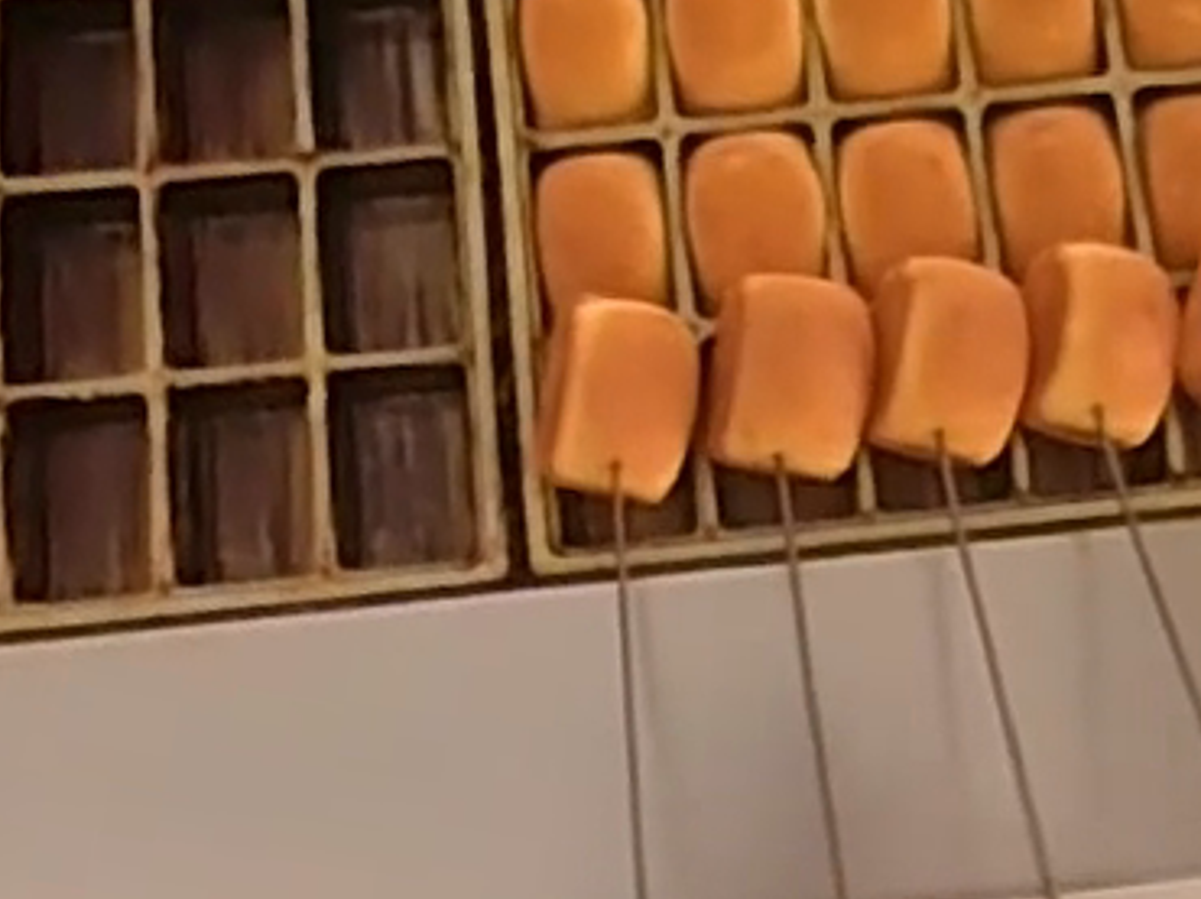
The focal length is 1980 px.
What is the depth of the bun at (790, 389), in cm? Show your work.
Endpoints: (790, 274), (791, 476)
Real span: about 6.0 cm
Span in the image = sqrt((791 - 790)^2 + (476 - 274)^2) = 202 px
Depth = focal length * real span / span in the image = 1980 * 6.0 / 202 = 58.8 cm
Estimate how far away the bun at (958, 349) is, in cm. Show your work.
Endpoints: (956, 258), (956, 465)
Real span: about 6.1 cm
Span in the image = 465 - 258 = 207 px
Depth = focal length * real span / span in the image = 1980 * 6.1 / 207 = 58.3 cm
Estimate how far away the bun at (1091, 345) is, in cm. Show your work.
Endpoints: (1094, 242), (1094, 445)
Real span: about 6.1 cm
Span in the image = 445 - 242 = 203 px
Depth = focal length * real span / span in the image = 1980 * 6.1 / 203 = 59.5 cm
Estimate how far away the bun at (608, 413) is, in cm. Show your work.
Endpoints: (620, 298), (620, 497)
Real span: about 5.9 cm
Span in the image = 497 - 298 = 199 px
Depth = focal length * real span / span in the image = 1980 * 5.9 / 199 = 58.7 cm
